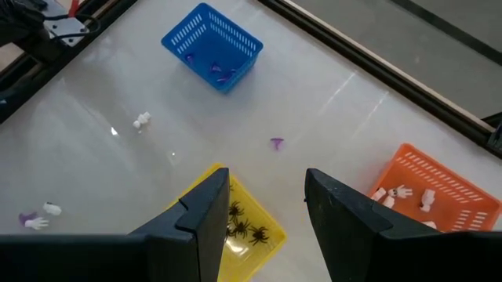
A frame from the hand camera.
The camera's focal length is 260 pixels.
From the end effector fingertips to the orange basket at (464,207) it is 437 mm.
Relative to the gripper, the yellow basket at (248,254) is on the left.
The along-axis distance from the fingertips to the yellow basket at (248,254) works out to 213 mm.
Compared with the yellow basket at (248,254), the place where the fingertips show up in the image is higher.
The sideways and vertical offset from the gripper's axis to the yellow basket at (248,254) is 13 mm left and 252 mm down.
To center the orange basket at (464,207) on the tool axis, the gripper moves 322 mm right and 181 mm down.
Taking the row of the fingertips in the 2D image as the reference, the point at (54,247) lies below it.
